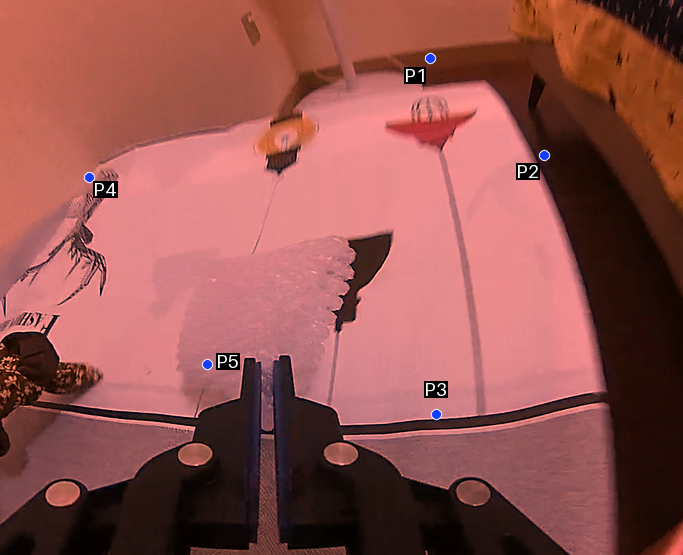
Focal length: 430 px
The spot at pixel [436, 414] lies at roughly 6.7 inches from the camera.
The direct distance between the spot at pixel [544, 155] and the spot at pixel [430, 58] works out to 23.8 inches.
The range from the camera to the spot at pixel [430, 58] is 50.2 inches.
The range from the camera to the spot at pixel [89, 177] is 18.1 inches.
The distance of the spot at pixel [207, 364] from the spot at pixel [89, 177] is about 16.9 inches.
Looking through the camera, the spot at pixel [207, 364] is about 6.3 inches away.
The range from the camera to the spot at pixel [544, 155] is 35.3 inches.
